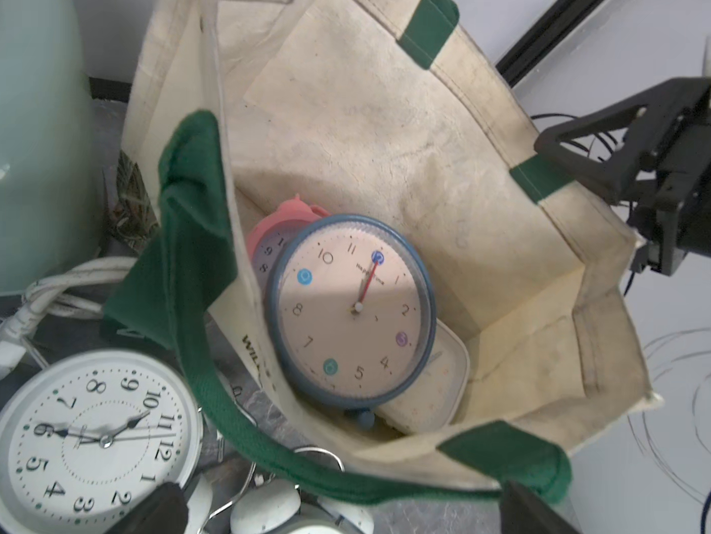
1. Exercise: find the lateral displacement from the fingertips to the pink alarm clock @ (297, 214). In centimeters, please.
4 cm to the left.
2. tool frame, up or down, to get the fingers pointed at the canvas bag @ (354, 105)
Up.
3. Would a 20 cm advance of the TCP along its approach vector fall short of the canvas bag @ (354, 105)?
Yep.
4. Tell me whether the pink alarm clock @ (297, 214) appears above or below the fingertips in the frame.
Above.
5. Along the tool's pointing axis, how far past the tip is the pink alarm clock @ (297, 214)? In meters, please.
Around 0.24 m.
